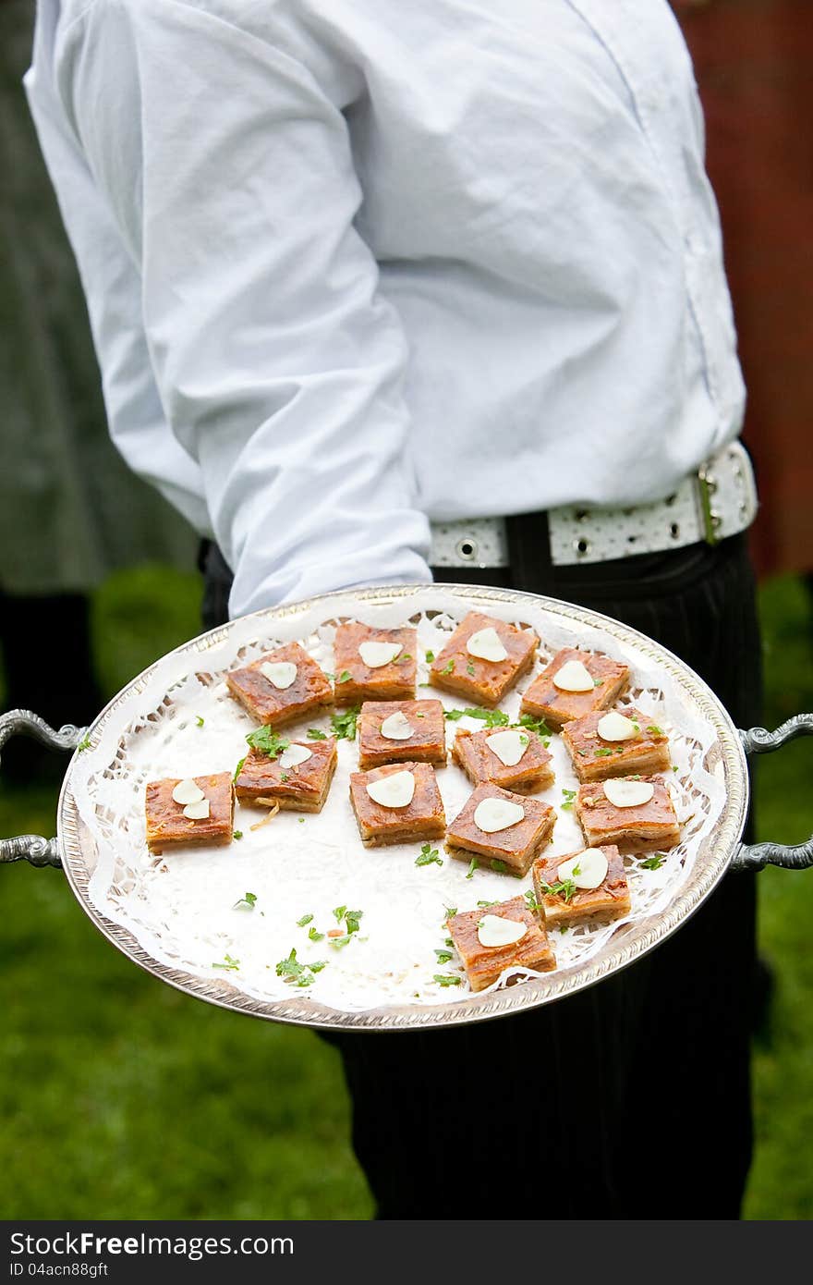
(1) The pierced tray rim and the belt buckle: which is the larger item?
(A) the belt buckle
(B) the pierced tray rim
Solution: B
(2) Tell me the width of the pastry square appetizer @ x=501, y=829 in the real world.
(A) 0.05 m
(B) 0.03 m
Solution: A
(3) Depth estimate for the pierced tray rim, please.
(A) 1.90 m
(B) 0.99 m
Solution: B
